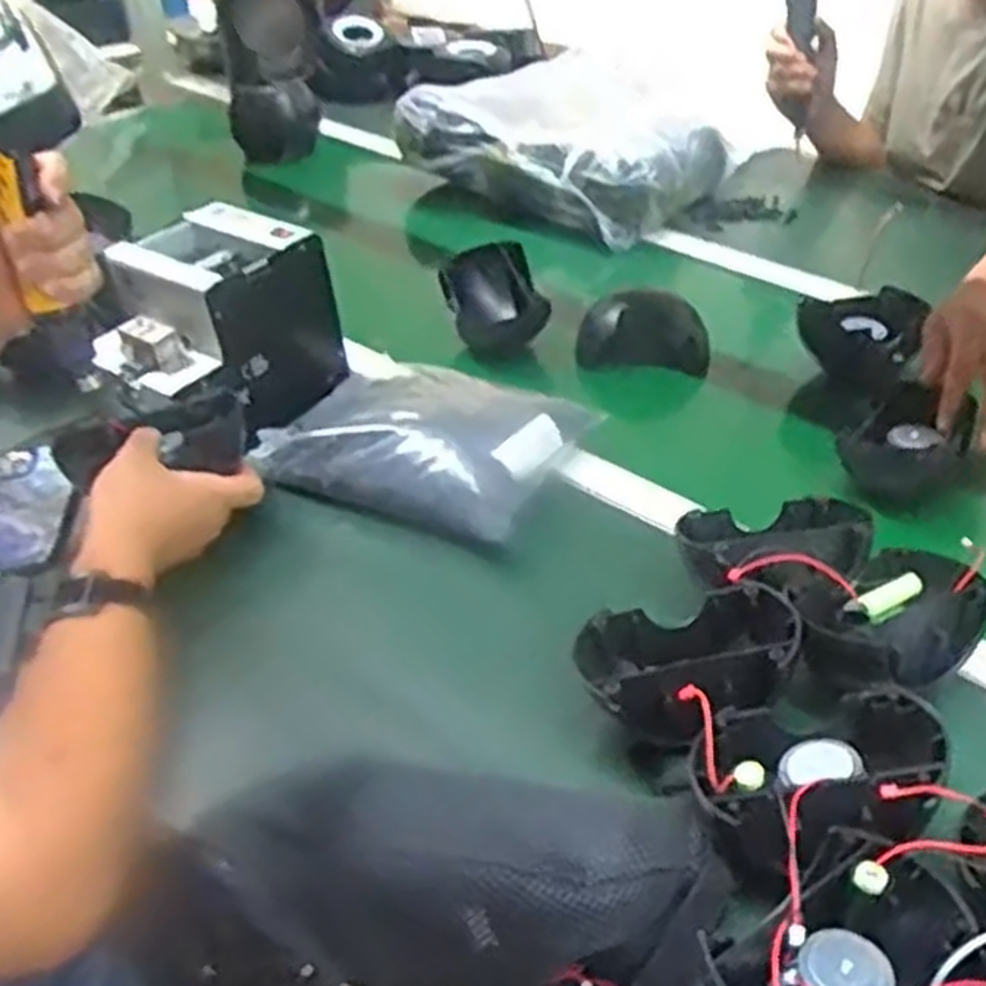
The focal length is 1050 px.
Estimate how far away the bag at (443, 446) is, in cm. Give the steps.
Opposite edges: (251, 460), (596, 421)
Actual size ≈ 29.2 cm
Size in pixels = sqrt((596 - 251)^2 + (460 - 421)^2) = 347 px
Distance from the camera = focal length * actual size / size in pixels = 1050 * 29.2 / 347 = 88.4 cm
